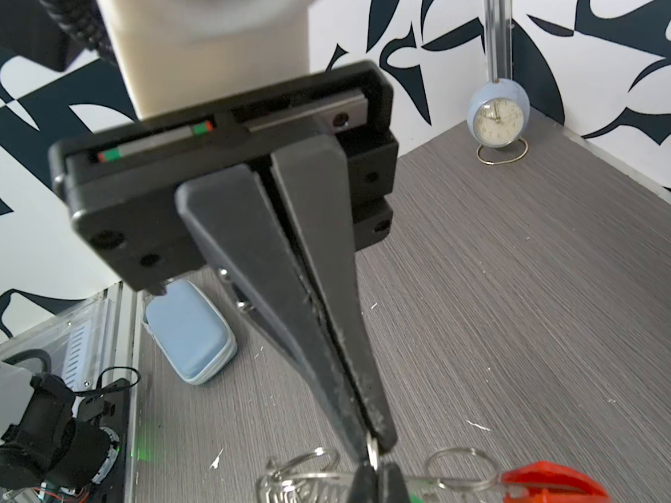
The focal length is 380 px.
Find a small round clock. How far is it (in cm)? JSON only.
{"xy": [499, 110], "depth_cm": 54.4}
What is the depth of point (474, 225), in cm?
53.2
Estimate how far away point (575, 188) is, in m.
0.520
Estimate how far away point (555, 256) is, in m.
0.465
